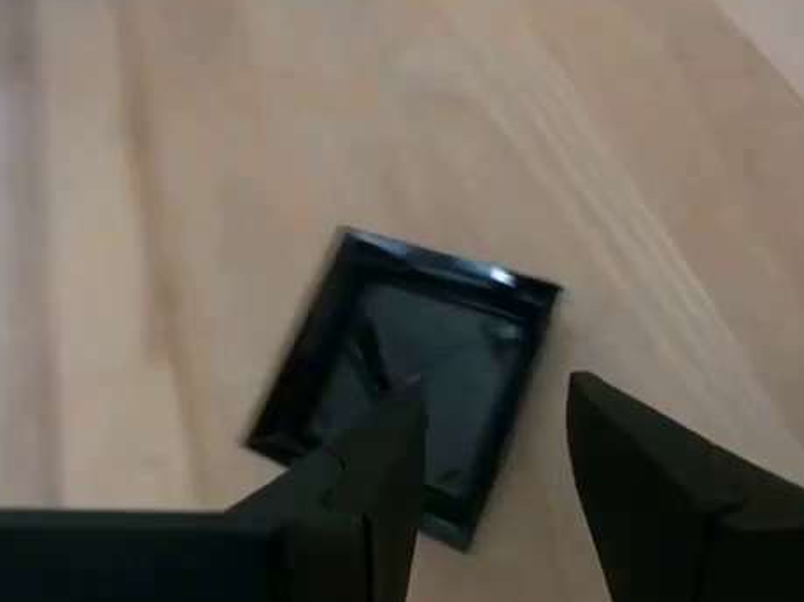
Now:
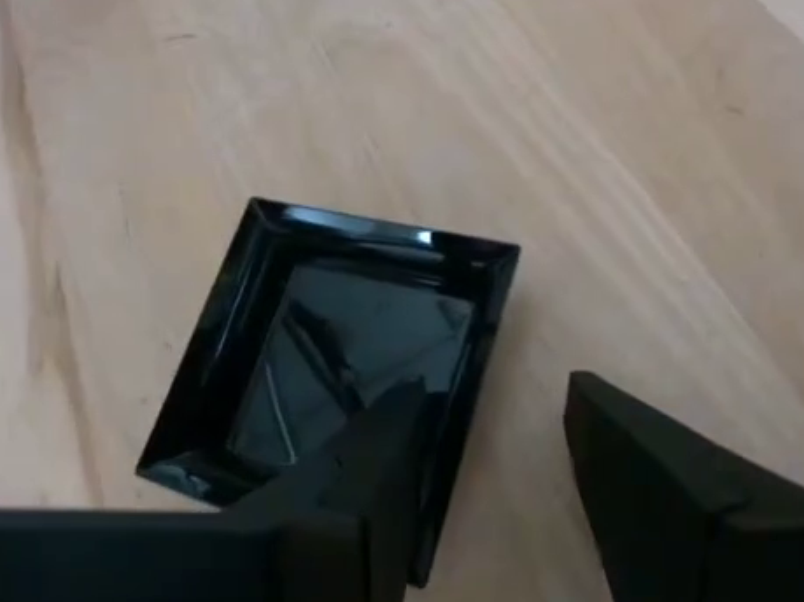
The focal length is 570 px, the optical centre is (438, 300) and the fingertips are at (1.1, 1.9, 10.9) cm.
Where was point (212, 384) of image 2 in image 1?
[304, 377]
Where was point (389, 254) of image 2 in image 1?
[453, 283]
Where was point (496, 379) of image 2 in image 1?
[537, 395]
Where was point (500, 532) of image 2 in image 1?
[531, 522]
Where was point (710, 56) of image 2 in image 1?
[742, 130]
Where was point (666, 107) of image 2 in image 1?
[700, 172]
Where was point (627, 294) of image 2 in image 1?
[652, 332]
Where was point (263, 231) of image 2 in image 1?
[351, 255]
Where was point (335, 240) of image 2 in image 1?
[409, 267]
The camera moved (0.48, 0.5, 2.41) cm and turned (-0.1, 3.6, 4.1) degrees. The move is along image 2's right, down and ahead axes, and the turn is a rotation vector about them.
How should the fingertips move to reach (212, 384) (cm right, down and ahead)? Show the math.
Match in image 1: (304, 377)
Lens distortion: small
Without the rotation = (304, 377) rotated by (0.1, -3.6, -4.1) degrees = (272, 388)
Shift in x = 272 - 212 = 60 px
Pixels from centre = 272 - 438 = -166 px
Depth = (focal length * move right - pixels from centre * move ahead) / shift = (570 * 0.48 - (-166) * 2.41) / 60 = (273.6 - (-400.06)) / 60 = 673.66 / 60 = 11.2 cm
Right of the camera = (x - centre x) * depth / focal length = (212 - 438) * 11.2 / 570 = -4.4 cm
Down from the camera = (y - centre y) * depth / focal length = (384 - 300) * 11.2 / 570 = 1.7 cm
Offset = (right, down, depth) - fingertips = (-4.4, 1.7, 11.2) - (1.1, 1.9, 10.9) = (-5.5, -0.2, 0.3) cm
Between the fingers? no
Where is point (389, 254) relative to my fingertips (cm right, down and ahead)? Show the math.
Match in image 1: (453, 283)
Lens distortion: small
Without the rotation = (453, 283) rotated by (0.1, -3.6, -4.1) degrees = (416, 282)
Shift in y = 282 - 254 = 28 px
Pixels from centre = 282 - 300 = -18 px
Depth = (focal length * move down - pixels from centre * move ahead) / shift = (570 * 0.5 - (-18) * 2.41) / 28 = (285 - (-43.38)) / 28 = 328.38 / 28 = 11.7 cm
Right of the camera = (x - centre x) * depth / focal length = (389 - 438) * 11.7 / 570 = -1.0 cm
Down from the camera = (y - centre y) * depth / focal length = (254 - 300) * 11.7 / 570 = -0.9 cm
Offset = (right, down, depth) - fingertips = (-1.0, -0.9, 11.7) - (1.1, 1.9, 10.9) = (-2.1, -2.8, 0.8) cm
Between the fingers? no
